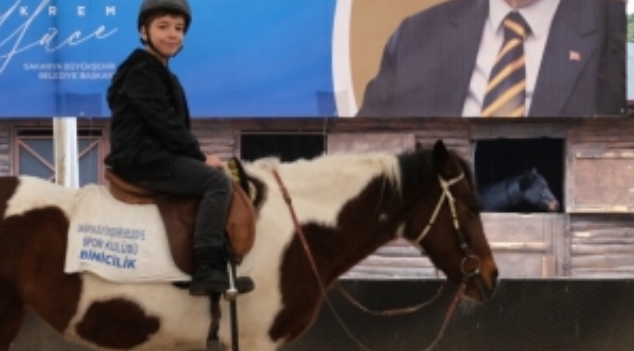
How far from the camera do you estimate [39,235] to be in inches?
207

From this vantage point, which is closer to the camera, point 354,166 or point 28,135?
point 354,166

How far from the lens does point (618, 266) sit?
18258mm

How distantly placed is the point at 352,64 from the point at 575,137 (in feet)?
31.5

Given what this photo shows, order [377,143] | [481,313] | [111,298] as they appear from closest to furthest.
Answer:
[111,298]
[481,313]
[377,143]

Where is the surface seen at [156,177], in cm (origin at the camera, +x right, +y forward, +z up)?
(-72, 528, -1)

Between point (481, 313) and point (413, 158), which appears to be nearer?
point (413, 158)

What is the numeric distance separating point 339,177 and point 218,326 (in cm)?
91

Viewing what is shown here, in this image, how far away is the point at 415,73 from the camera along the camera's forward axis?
931 cm

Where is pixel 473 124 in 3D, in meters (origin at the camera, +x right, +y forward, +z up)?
(2.27, 17.64, 0.74)

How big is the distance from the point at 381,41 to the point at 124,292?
4.60 meters

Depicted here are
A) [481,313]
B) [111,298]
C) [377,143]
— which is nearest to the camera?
[111,298]

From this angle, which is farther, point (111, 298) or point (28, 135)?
point (28, 135)

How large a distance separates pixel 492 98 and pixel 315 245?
164 inches

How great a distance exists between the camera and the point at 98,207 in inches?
208

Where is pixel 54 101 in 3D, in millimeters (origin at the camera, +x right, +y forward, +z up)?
(-2031, 9098, 578)

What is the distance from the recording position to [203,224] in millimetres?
5094

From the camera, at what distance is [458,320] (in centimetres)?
902

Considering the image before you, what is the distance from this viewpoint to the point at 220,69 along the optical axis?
922cm

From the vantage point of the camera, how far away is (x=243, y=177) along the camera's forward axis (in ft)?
18.0

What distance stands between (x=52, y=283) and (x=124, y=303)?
0.34 m

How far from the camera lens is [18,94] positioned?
29.7ft

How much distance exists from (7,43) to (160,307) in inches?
176
